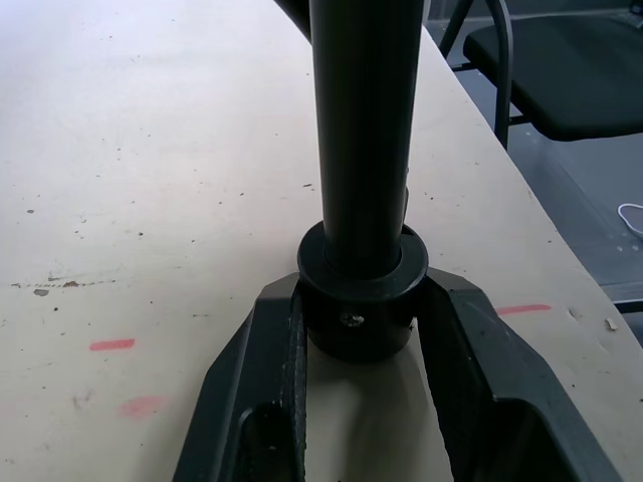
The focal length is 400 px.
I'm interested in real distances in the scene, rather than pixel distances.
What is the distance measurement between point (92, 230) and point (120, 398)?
2.44 inches

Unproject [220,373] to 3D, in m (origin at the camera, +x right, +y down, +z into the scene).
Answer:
(-0.017, 0.022, 0.066)

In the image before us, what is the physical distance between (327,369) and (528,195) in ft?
0.317

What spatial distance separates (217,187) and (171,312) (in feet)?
0.173

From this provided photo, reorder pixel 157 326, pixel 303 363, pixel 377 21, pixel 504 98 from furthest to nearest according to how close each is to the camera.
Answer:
pixel 504 98 > pixel 157 326 > pixel 303 363 > pixel 377 21

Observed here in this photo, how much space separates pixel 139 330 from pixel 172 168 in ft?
0.229

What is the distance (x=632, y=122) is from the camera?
725mm

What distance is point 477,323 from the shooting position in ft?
0.227

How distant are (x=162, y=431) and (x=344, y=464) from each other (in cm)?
4.1

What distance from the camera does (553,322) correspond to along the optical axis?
10.6cm

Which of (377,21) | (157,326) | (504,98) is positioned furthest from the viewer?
(504,98)

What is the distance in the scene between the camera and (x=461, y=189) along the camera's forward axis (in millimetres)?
142

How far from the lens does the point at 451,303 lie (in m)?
0.074

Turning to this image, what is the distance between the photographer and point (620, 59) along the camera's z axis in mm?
841

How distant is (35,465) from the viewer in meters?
0.085

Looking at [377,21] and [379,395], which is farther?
[379,395]

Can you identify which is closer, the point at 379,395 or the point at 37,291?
the point at 379,395

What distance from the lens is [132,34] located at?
233 millimetres

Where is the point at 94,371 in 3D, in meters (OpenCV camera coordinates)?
(-0.057, 0.033, 0.099)

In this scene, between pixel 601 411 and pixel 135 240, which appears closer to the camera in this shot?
pixel 601 411

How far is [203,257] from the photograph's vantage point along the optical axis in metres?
0.122

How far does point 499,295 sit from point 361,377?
47mm

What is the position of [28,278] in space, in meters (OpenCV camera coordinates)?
(-0.088, 0.012, 0.118)
